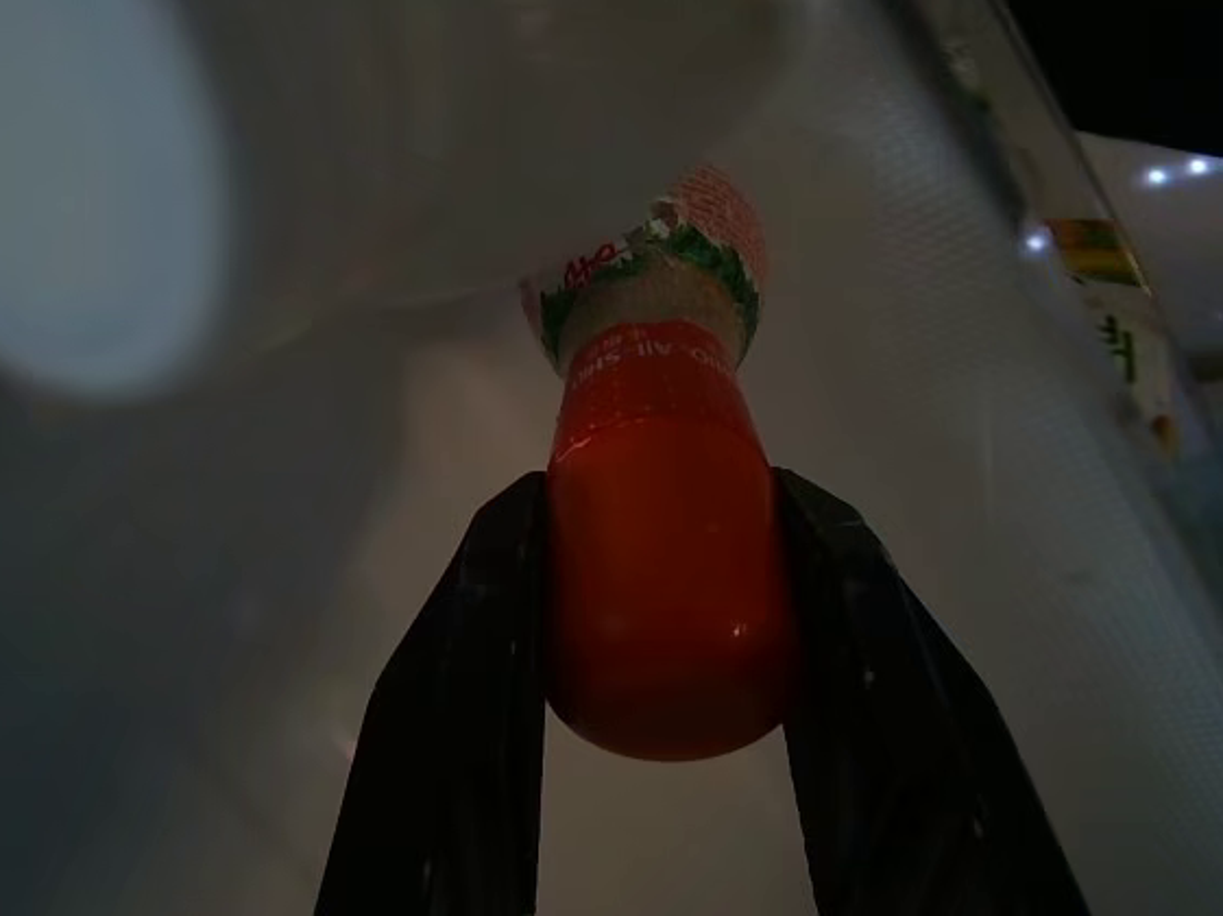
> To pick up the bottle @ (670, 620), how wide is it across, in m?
0.024m
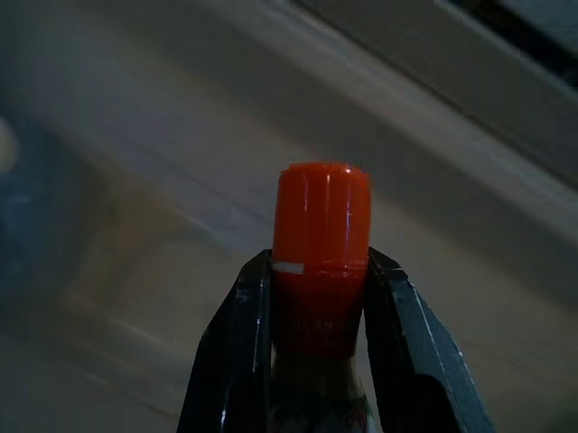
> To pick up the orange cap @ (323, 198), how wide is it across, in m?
0.024m
